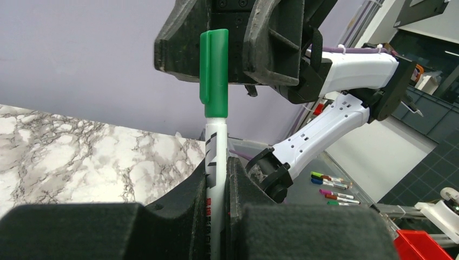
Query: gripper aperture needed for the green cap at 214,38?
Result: 1.3 cm
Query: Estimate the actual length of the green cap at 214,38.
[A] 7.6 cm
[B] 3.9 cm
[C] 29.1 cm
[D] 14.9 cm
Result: [B]
